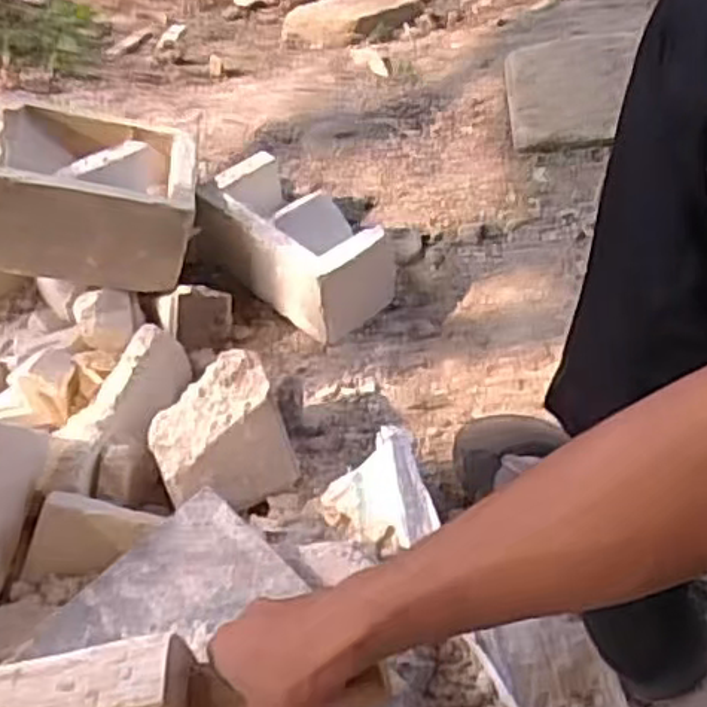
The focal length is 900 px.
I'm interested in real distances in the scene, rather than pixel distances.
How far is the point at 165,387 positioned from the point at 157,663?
0.327 metres

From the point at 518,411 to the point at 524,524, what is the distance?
44.2 centimetres

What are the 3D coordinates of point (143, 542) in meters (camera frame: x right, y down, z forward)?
(-0.159, 0.144, 0.747)

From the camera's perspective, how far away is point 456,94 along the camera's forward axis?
119.6cm

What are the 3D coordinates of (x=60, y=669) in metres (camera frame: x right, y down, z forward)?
(-0.163, 0.177, 0.561)

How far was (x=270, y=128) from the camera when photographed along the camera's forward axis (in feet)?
3.716

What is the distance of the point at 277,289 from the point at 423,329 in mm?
156

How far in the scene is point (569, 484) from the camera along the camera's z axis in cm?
40.7

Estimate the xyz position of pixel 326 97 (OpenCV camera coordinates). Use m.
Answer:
(-0.034, -0.352, 1.213)

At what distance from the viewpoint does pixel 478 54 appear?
1259 mm

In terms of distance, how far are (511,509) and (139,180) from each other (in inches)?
25.08

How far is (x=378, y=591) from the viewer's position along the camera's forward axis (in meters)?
0.482

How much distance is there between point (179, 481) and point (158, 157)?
1.250 feet

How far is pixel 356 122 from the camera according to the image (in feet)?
3.837

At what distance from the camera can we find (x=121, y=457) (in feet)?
2.607

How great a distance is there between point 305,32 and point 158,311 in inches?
36.49

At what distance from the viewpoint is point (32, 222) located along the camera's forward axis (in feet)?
2.811

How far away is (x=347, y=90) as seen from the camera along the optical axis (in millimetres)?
1227
